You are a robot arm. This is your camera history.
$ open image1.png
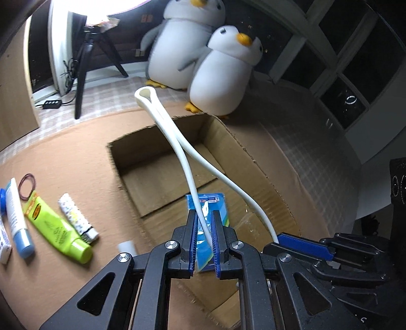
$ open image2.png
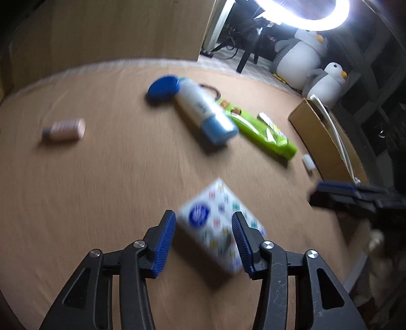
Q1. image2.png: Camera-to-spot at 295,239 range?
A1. Looking through the camera, the spot at 295,239 is about 0.177 m away.

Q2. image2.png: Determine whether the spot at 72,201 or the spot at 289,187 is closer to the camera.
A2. Comparing the spot at 72,201 with the spot at 289,187, the nearer to the camera is the spot at 72,201.

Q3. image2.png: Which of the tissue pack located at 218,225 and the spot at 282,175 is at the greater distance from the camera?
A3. Ranking the tissue pack located at 218,225 and the spot at 282,175 by depth, the farther comes out as the spot at 282,175.

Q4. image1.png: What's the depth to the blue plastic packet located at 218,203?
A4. Measured from the camera, the blue plastic packet located at 218,203 is 0.223 m away.

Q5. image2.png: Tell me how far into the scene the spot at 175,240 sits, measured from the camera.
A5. The spot at 175,240 is at a depth of 0.141 m.

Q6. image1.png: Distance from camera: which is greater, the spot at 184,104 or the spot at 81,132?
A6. Depth comparison of the spot at 184,104 and the spot at 81,132: the farther is the spot at 184,104.

